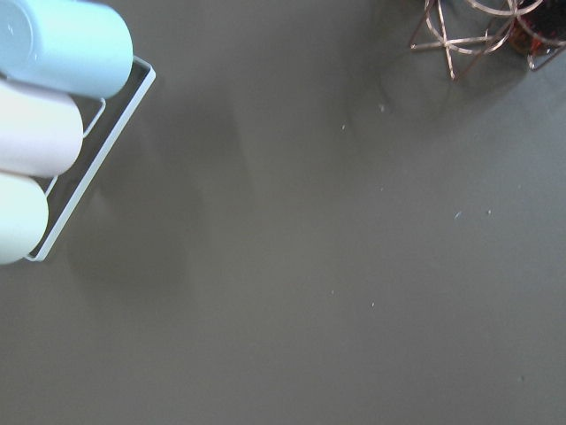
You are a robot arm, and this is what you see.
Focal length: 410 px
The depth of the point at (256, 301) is 42.1 centimeters.
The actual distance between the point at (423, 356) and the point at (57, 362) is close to 36.6 centimeters.
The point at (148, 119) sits 45.7 centimeters from the camera.
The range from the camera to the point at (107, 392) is 40.6 centimeters.
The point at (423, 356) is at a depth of 41.0 centimeters.
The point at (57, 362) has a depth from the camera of 41.2 centimeters.
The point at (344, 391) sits 40.4 centimeters from the camera.
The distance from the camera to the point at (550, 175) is 43.9 centimeters.
